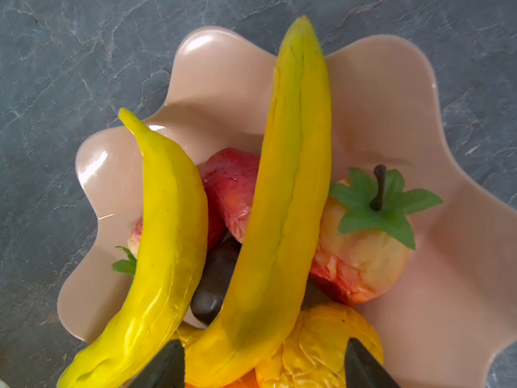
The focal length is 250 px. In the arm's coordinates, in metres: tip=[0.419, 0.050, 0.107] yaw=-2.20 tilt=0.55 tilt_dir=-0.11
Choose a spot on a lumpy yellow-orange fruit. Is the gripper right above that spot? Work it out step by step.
Lumpy yellow-orange fruit: pixel (315, 369)
Where the gripper would land: (276, 340)
Error right in the picture: about 0.016 m
Error up in the picture: about -0.013 m
Picture right, in the arm's axes = (cos(yaw), sin(yaw)) = (cos(-2.20), sin(-2.20)) = (-0.589, -0.808)
Picture up, in the arm's axes = (-sin(yaw), cos(yaw)) = (0.808, -0.589)
Move = error right * picture right + error up * picture up = 0.016 * (-0.589, -0.808) + (-0.013) * (0.808, -0.589) = (-0.020, -0.005) m
Target = tip + move = (0.419, 0.050) + (-0.020, -0.005) = (0.399, 0.045) m
Distance to move = sqrt((-0.020)^2 + (-0.005)^2) = 0.021 m
Lined up (within 0.02 m)? 0.021 >= 0.02, so no
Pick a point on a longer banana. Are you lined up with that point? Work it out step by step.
Longer banana: pixel (284, 232)
Where the gripper would land: (276, 340)
Error right in the picture: about 0.005 m
Error up in the picture: about 0.044 m
Picture right, in the arm's axes = (cos(yaw), sin(yaw)) = (cos(-2.20), sin(-2.20)) = (-0.589, -0.808)
Picture up, in the arm's axes = (-sin(yaw), cos(yaw)) = (0.808, -0.589)
Move = error right * picture right + error up * picture up = 0.005 * (-0.589, -0.808) + 0.044 * (0.808, -0.589) = (0.033, -0.030) m
Target = tip + move = (0.419, 0.050) + (0.033, -0.030) = (0.452, 0.020) m
Distance to move = sqrt(0.033^2 + (-0.030)^2) = 0.045 m
Lined up (within 0.02 m)? 0.045 >= 0.02, so no
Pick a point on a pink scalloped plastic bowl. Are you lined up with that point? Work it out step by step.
Pink scalloped plastic bowl: pixel (493, 272)
Where the gripper would land: (276, 340)
Error right in the picture: about 0.089 m
Error up in the picture: about 0.029 m
Picture right, in the arm's axes = (cos(yaw), sin(yaw)) = (cos(-2.20), sin(-2.20)) = (-0.589, -0.808)
Picture up, in the arm's axes = (-sin(yaw), cos(yaw)) = (0.808, -0.589)
Move = error right * picture right + error up * picture up = 0.089 * (-0.589, -0.808) + 0.029 * (0.808, -0.589) = (-0.029, -0.089) m
Target = tip + move = (0.419, 0.050) + (-0.029, -0.089) = (0.390, -0.039) m
Distance to move = sqrt((-0.029)^2 + (-0.089)^2) = 0.094 m
Lined up (within 0.02 m)? 0.094 >= 0.02, so no
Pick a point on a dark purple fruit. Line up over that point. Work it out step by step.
Dark purple fruit: pixel (214, 283)
Where the gripper would land: (276, 340)
Error right in the picture: about -0.044 m
Error up in the picture: about 0.015 m
Picture right, in the arm's axes = (cos(yaw), sin(yaw)) = (cos(-2.20), sin(-2.20)) = (-0.589, -0.808)
Picture up, in the arm's axes = (-sin(yaw), cos(yaw)) = (0.808, -0.589)
Move = error right * picture right + error up * picture up = -0.044 * (-0.589, -0.808) + 0.015 * (0.808, -0.589) = (0.038, 0.027) m
Target = tip + move = (0.419, 0.050) + (0.038, 0.027) = (0.457, 0.077) m
Distance to move = sqrt(0.038^2 + 0.027^2) = 0.047 m
Lined up before the move (within 0.02 m)? 0.047 >= 0.02, so no
